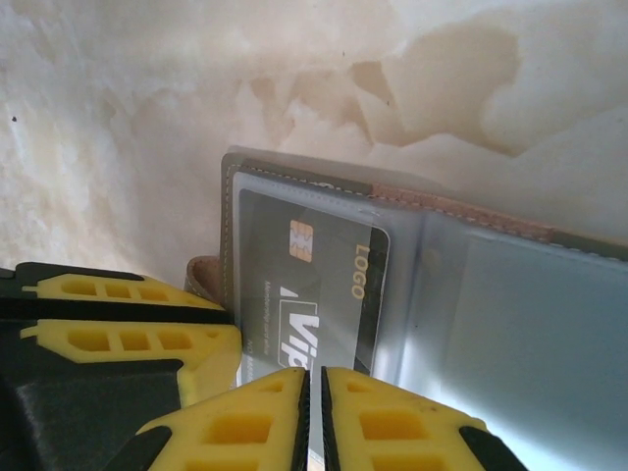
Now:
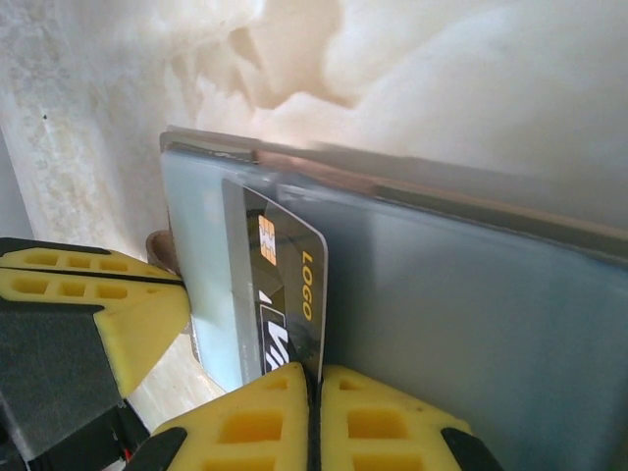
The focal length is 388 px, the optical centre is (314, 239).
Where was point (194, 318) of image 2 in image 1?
[246, 352]
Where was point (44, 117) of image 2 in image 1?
[13, 118]
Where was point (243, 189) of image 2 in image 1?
[365, 225]
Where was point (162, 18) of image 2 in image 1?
[246, 36]
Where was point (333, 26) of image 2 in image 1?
[502, 77]
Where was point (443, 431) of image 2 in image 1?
on the gripper
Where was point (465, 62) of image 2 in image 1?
out of view
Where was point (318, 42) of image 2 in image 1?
[478, 90]
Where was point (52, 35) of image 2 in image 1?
[50, 32]
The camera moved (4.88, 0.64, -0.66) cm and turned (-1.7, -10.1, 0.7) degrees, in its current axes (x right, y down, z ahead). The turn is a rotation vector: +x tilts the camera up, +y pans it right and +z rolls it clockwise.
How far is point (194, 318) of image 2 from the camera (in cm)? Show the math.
Same point in image 1: (246, 352)
Lens distortion: small
Corrected for the turn = (246, 352) rotated by (1.7, 10.1, -0.7) degrees = (317, 338)
Disparity in x = 317 - 194 = 123 px
Pixels from centre = 317 - 314 = 3 px
Depth = (focal length · move right - pixels from centre · move ahead) / disparity = (388 · 4.88 - 3 · (-0.66)) / 123 = (1893.44 - (-1.98)) / 123 = 1895.42 / 123 = 15.4 cm
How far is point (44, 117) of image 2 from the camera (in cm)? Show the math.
Same point in image 1: (13, 118)
Lens distortion: small
Corrected for the turn = (13, 118) rotated by (1.7, 10.1, -0.7) degrees = (107, 122)
Disparity in x = 107 - 44 = 63 px
Pixels from centre = 107 - 314 = -207 px
Depth = (focal length · move right - pixels from centre · move ahead) / disparity = (388 · 4.88 - (-207) · (-0.66)) / 63 = (1893.44 - 136.62) / 63 = 1756.82 / 63 = 27.9 cm
